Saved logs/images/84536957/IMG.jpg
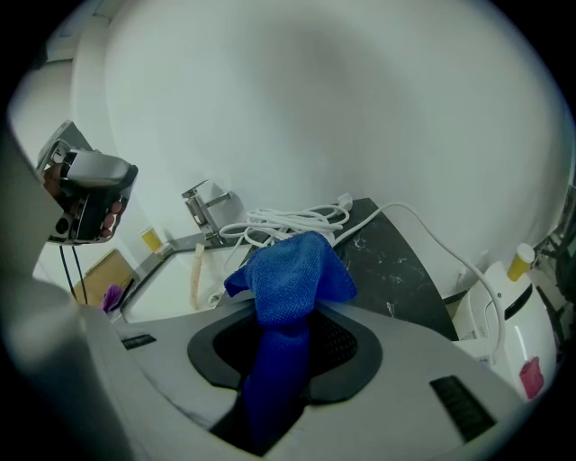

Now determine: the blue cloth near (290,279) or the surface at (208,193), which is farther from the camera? the surface at (208,193)
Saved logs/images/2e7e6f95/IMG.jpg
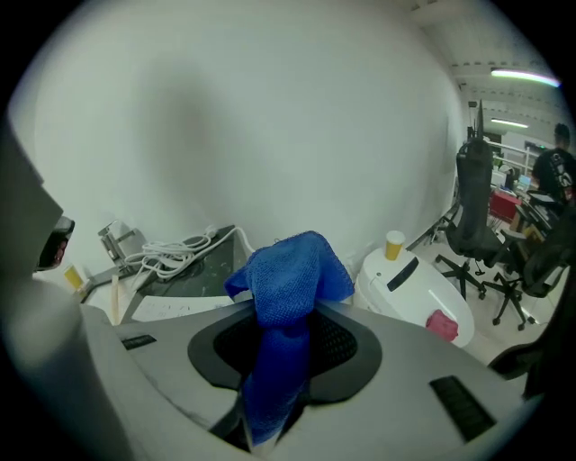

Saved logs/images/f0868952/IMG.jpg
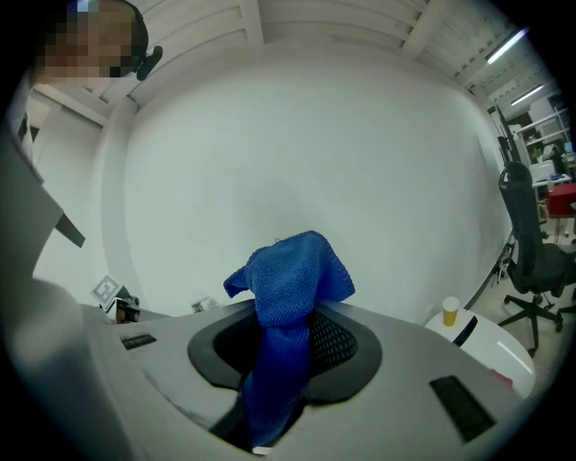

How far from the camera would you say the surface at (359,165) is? 0.690 m
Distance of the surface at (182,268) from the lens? 0.681 m
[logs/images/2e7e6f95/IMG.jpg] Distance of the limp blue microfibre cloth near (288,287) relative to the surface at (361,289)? 0.733 m
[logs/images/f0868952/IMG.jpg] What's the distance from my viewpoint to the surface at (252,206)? 0.683 m
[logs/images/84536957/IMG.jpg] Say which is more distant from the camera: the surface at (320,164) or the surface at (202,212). the surface at (202,212)
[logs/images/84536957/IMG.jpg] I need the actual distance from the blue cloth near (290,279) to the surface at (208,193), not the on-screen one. 0.522 m
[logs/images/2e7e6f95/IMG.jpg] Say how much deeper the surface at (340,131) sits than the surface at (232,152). 0.091 m
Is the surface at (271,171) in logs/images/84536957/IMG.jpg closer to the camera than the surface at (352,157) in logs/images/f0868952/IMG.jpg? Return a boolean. true
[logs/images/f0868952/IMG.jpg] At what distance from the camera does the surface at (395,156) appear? 0.697 m
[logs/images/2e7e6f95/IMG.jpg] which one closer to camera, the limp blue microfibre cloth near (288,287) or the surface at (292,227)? the limp blue microfibre cloth near (288,287)
